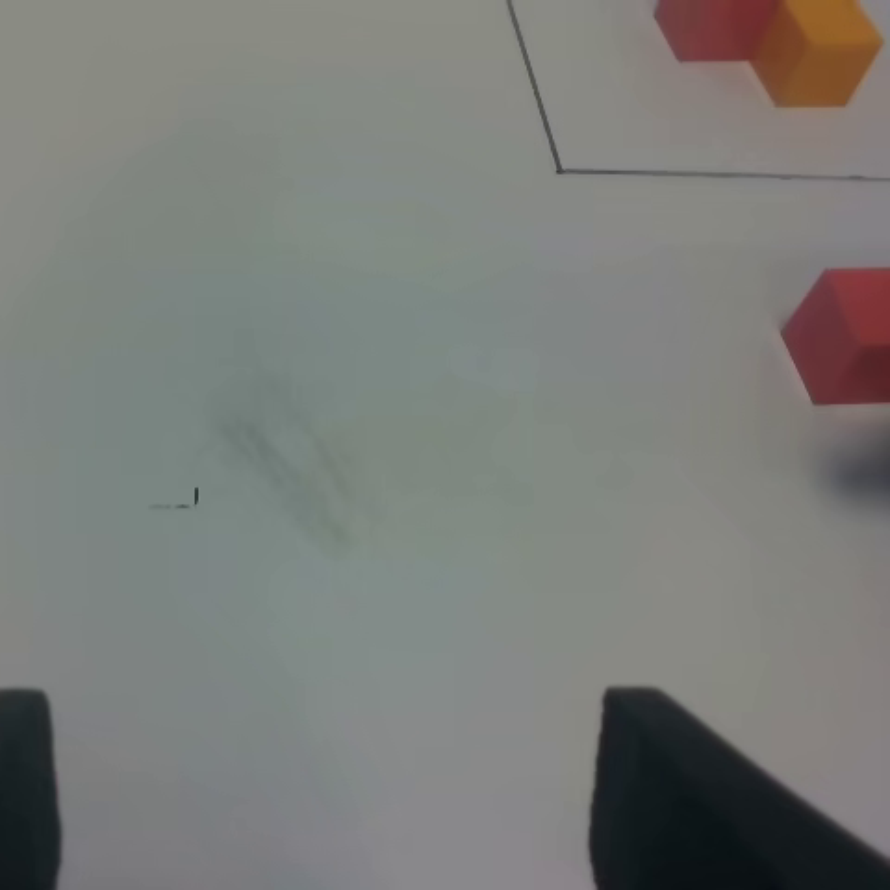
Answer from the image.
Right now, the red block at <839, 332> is 40.8 cm from the gripper tips.
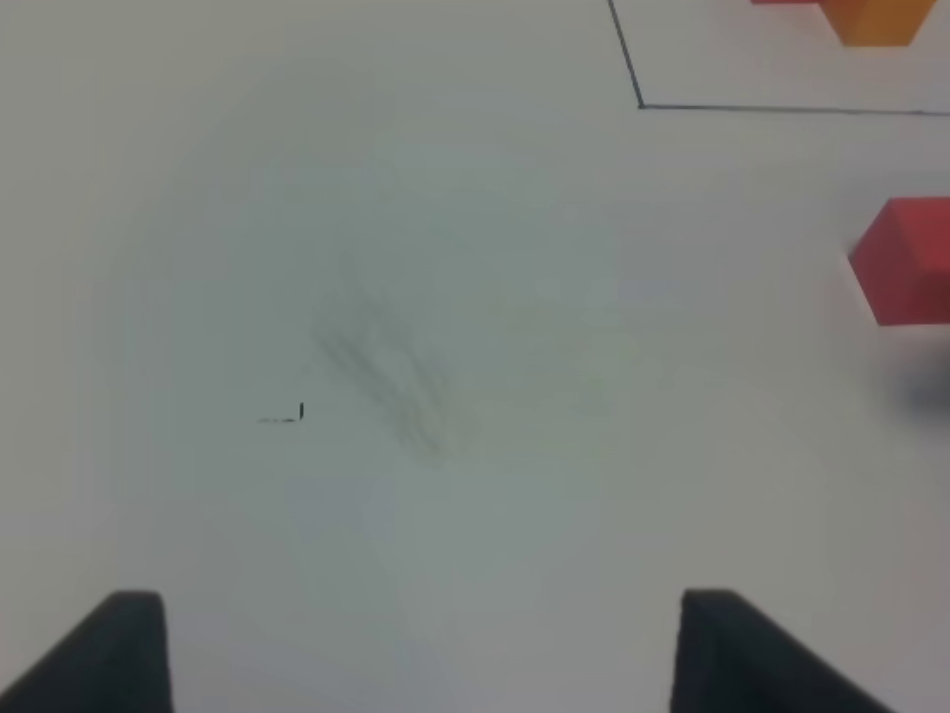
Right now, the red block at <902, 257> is 40.8 cm from the gripper tips.
